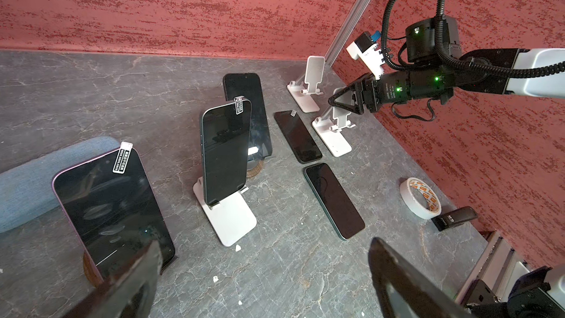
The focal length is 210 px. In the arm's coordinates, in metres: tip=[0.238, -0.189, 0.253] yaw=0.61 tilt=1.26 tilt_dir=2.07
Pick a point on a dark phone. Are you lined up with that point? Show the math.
Dark phone: at (344, 217)
Going straight down, the gripper lands at: (198, 316)
Offset right in the picture ≈ 0.251 m
Offset up in the picture ≈ 0.145 m
Picture right, in the arm's axes = (cos(yaw), sin(yaw)) = (cos(0.61), sin(0.61)) = (0.820, 0.573)
Picture up, in the arm's axes = (-sin(yaw), cos(yaw)) = (-0.573, 0.820)
Move = offset right · picture right + offset up · picture up = 0.251 · (0.820, 0.573) + 0.145 · (-0.573, 0.820) = (0.123, 0.263) m
New position = tip + move = (0.238, -0.189) + (0.123, 0.263) = (0.361, 0.074) m
Length of the move = √(0.123² + 0.263²) = 0.290 m
Lined up (within 0.02 m)? 0.290 ≥ 0.02, so no
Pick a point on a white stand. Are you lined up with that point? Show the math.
White stand: at (233, 220)
Going straight down, the gripper lands at: (198, 316)
Offset right in the picture ≈ 0.030 m
Offset up in the picture ≈ 0.113 m
Picture right, in the arm's axes = (cos(yaw), sin(yaw)) = (cos(0.61), sin(0.61)) = (0.820, 0.573)
Picture up, in the arm's axes = (-sin(yaw), cos(yaw)) = (-0.573, 0.820)
Move = offset right · picture right + offset up · picture up = 0.030 · (0.820, 0.573) + 0.113 · (-0.573, 0.820) = (-0.040, 0.110) m
New position = tip + move = (0.238, -0.189) + (-0.040, 0.110) = (0.198, -0.079) m
Length of the move = √((-0.040)² + 0.110²) = 0.117 m
Lined up (within 0.02 m)? 0.117 ≥ 0.02, so no
